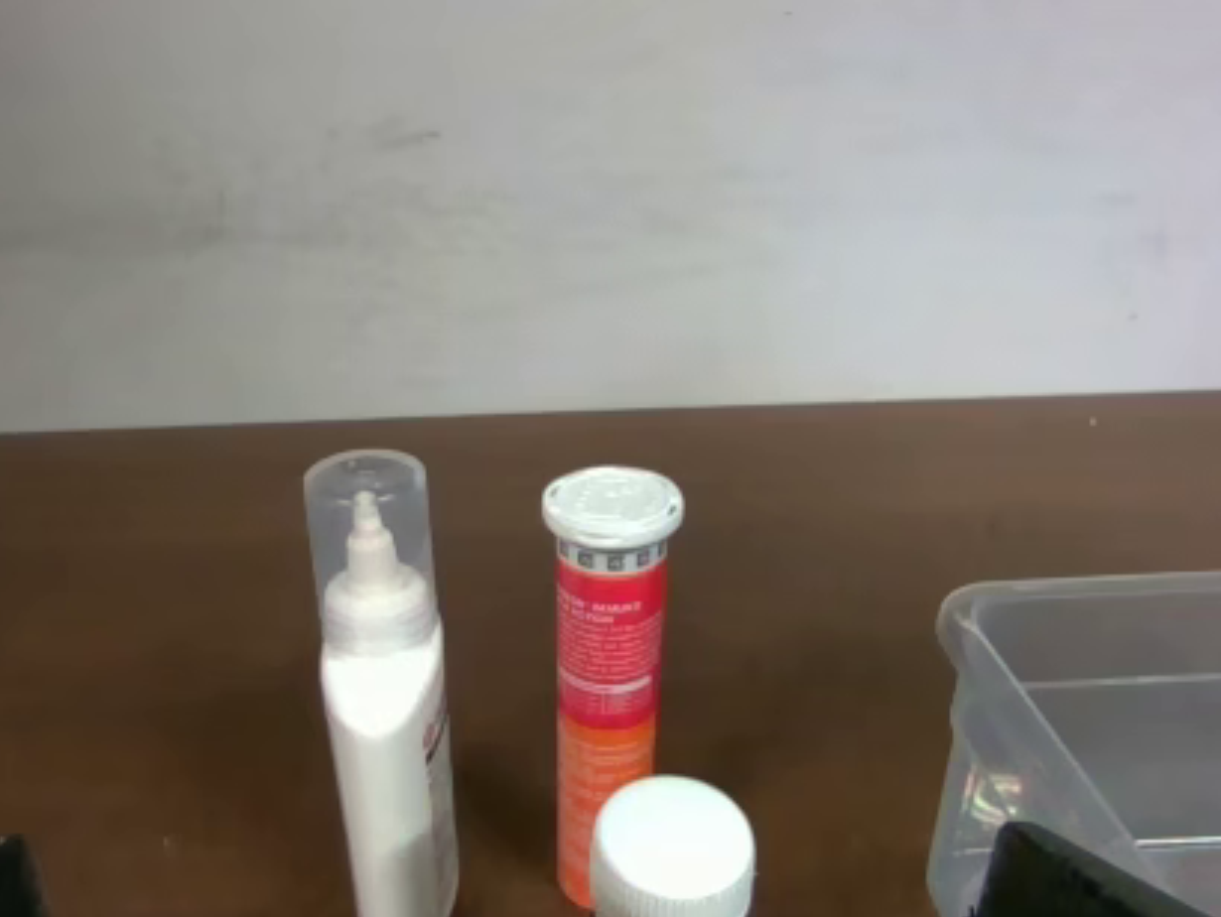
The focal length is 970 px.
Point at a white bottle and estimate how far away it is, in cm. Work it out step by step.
Position in the image: (382, 656)
Opposite edges: (328, 727), (444, 719)
Apparent size = √((444 − 328)² + (727 − 719)²) = 116 px
True size ≈ 2.9 cm
Depth = focal length × true size ÷ apparent size = 970 × 2.9 ÷ 116 = 24.2 cm
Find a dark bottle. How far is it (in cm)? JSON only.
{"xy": [674, 847], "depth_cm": 17.5}
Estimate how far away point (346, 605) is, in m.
0.24
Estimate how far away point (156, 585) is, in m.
0.47
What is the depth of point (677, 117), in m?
0.54
